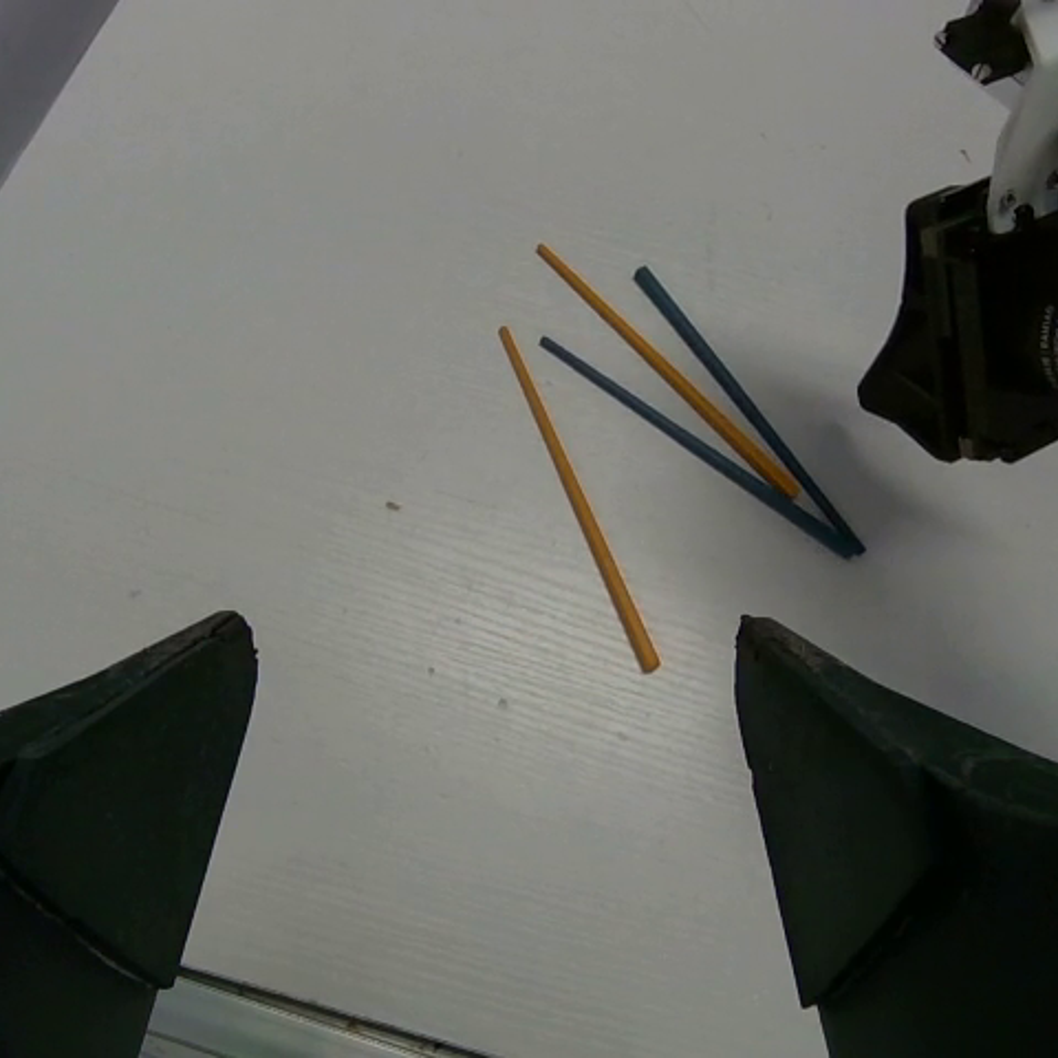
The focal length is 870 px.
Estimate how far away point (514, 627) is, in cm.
39.0
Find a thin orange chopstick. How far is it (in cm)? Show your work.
Pixel: (737, 439)
Endpoints: (537, 250), (796, 495)
Apparent size = sqrt((796 - 537)^2 + (495 - 250)^2) = 357 px
Physical size: about 18.6 cm
Distance = focal length * physical size / apparent size = 870 * 18.6 / 357 = 45.3 cm
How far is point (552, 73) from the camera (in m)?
0.51
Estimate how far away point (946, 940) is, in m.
0.07
